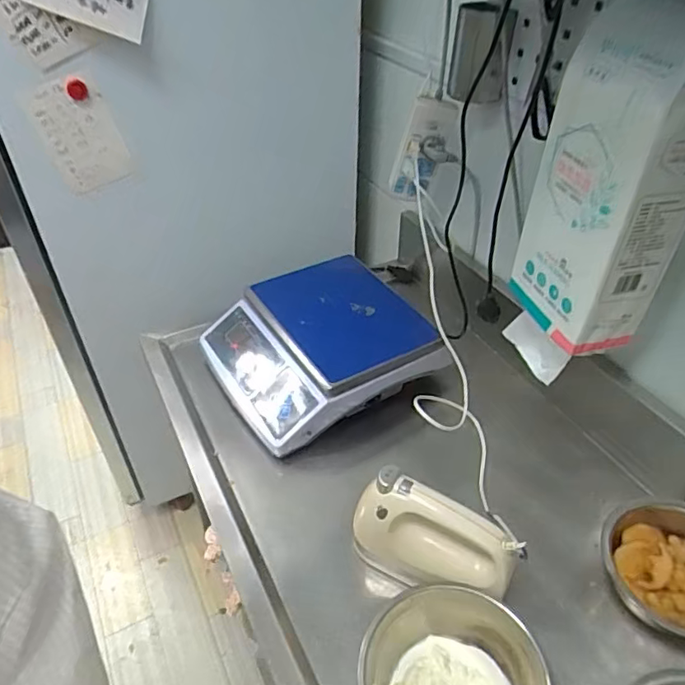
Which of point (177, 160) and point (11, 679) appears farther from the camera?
point (177, 160)

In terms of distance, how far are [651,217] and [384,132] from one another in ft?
2.26

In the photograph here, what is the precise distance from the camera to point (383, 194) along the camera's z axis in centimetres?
121.4

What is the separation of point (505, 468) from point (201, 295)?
39.43 inches

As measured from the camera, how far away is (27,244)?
99.3 cm

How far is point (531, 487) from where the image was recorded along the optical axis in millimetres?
842

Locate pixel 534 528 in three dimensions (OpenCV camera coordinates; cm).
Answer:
(27.4, 26.5, 78.9)

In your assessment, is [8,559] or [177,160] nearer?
[8,559]

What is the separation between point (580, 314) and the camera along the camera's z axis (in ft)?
2.14

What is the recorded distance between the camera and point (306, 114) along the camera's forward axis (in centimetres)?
109.3

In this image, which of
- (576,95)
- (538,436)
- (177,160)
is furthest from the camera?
(177,160)

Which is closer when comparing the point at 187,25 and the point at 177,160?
the point at 187,25

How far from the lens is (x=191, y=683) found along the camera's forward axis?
1267mm

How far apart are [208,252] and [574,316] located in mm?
1036

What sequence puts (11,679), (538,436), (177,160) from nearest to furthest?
(11,679), (538,436), (177,160)

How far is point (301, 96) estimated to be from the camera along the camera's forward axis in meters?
1.04

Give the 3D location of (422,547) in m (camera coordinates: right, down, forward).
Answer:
(0.096, 0.245, 0.662)

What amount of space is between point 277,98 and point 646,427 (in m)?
0.83

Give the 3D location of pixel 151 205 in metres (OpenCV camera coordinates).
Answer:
(-0.474, -0.339, 1.373)

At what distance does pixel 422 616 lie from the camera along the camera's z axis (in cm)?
63.2

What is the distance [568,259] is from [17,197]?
867 millimetres

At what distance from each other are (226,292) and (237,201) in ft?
1.05

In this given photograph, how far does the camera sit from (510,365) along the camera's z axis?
984mm
